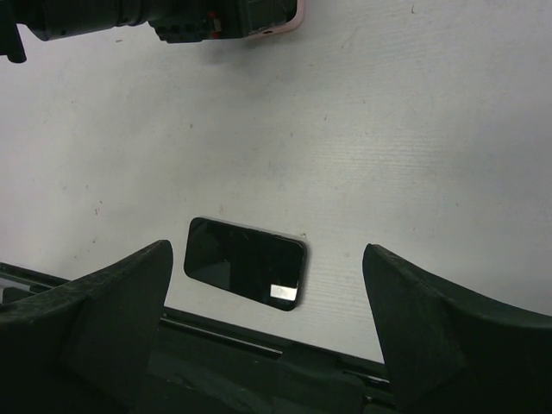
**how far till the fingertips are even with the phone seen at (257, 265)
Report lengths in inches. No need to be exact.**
About 4 in.

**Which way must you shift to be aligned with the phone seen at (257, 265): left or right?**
Left.

